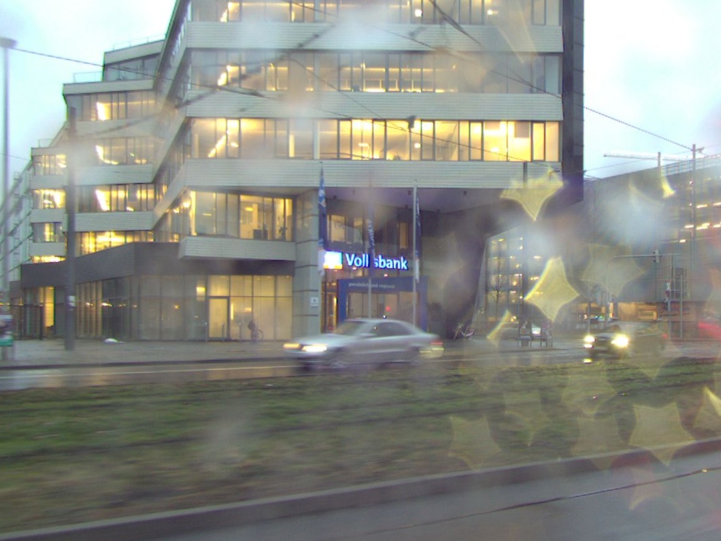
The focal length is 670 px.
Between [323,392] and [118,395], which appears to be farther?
[323,392]

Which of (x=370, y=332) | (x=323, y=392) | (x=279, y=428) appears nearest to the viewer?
(x=279, y=428)

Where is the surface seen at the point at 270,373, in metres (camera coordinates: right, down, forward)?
(-2.08, 2.27, 15.38)

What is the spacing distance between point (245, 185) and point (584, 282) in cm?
1947

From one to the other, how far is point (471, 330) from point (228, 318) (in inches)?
597

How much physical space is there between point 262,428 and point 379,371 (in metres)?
8.56

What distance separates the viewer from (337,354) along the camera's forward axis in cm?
1857

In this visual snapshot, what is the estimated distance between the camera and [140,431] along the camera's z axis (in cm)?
792

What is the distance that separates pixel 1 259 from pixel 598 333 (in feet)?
71.2

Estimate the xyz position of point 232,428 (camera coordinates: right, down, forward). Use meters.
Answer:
(-1.53, 1.82, 7.96)

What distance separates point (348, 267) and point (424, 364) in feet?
93.5

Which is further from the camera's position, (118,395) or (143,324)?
(143,324)

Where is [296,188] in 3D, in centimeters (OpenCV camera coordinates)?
(-372, -454, 3945)

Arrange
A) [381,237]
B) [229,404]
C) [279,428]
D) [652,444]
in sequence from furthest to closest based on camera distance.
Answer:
1. [381,237]
2. [229,404]
3. [279,428]
4. [652,444]

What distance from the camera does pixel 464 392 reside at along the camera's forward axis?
1176 cm

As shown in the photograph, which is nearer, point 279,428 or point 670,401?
point 279,428

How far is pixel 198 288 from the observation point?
4026 centimetres

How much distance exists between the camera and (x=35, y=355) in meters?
18.7

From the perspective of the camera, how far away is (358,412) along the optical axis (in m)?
9.17

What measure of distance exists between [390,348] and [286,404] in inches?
380

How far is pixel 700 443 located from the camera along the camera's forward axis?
7410 mm

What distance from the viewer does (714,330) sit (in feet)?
201

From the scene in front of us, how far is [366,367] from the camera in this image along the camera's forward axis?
55.6ft
